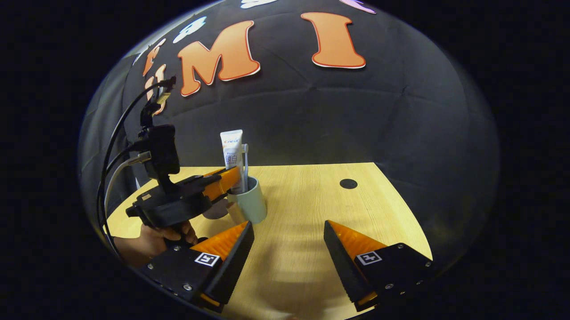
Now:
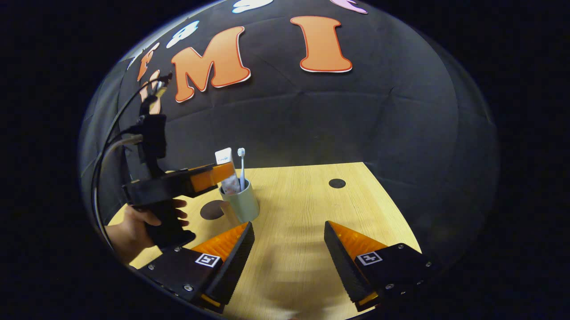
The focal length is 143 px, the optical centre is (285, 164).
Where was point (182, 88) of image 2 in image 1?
[188, 81]
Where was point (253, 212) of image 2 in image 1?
[260, 212]
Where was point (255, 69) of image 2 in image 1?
[265, 62]
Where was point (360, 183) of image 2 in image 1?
[372, 184]
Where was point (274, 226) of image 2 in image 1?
[281, 228]
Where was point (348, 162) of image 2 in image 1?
[358, 162]
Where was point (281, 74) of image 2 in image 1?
[292, 68]
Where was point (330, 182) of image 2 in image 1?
[341, 182]
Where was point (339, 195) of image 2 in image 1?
[351, 196]
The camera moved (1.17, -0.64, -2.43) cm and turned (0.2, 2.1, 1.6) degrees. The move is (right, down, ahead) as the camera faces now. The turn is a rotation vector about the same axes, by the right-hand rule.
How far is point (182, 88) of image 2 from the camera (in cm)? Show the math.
Same point in image 1: (188, 81)
Lens distortion: too large to triangulate
Depth ~ 38.1 cm
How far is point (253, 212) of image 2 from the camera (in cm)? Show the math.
Same point in image 1: (260, 212)
Lens distortion: too large to triangulate
Depth ~ 31.2 cm
